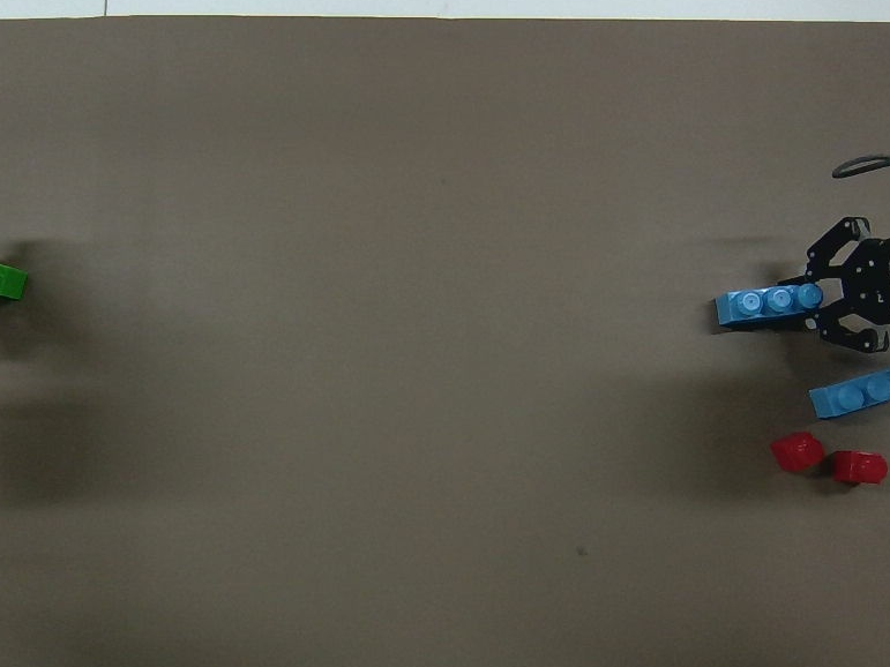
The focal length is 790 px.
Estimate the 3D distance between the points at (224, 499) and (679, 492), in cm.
48.5
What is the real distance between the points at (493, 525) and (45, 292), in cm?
54.8
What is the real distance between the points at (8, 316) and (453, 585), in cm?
55.8
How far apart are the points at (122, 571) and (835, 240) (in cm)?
80.1
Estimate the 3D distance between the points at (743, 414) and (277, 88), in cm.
62.8
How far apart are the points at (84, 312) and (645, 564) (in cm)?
65.8
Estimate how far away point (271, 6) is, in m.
0.90
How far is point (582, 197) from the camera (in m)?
0.88
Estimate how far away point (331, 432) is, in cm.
84.8
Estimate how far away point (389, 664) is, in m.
0.82
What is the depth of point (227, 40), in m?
0.89
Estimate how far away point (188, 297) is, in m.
0.87
